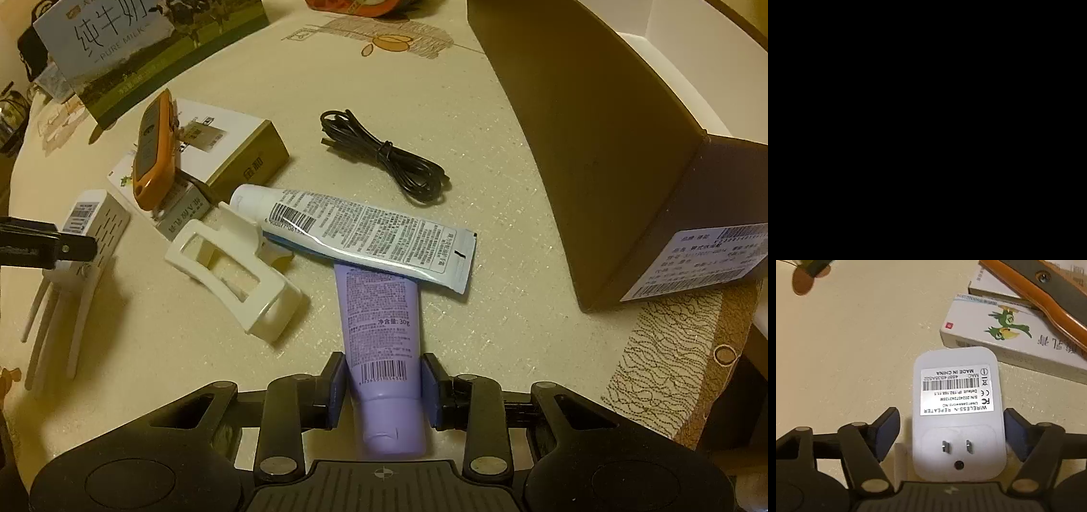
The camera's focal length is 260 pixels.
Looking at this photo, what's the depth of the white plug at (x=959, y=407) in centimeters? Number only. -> 14.3
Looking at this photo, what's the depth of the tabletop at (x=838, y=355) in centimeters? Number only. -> 22.8
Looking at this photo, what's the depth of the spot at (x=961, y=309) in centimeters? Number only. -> 18.8
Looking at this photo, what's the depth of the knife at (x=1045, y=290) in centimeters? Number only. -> 15.0
